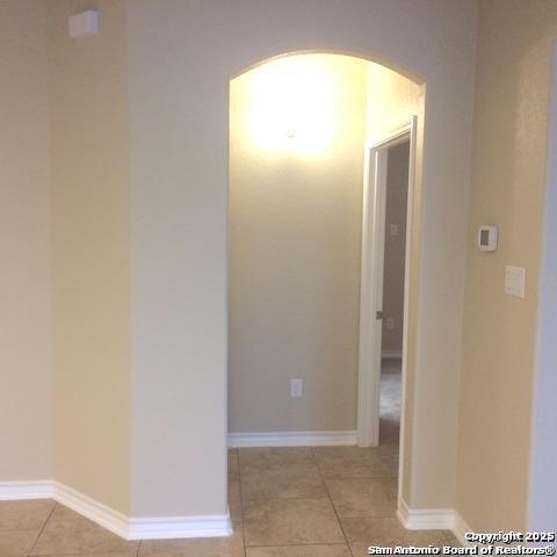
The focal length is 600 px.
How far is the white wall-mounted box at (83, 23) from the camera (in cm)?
269.1
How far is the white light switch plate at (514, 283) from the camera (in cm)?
232.6
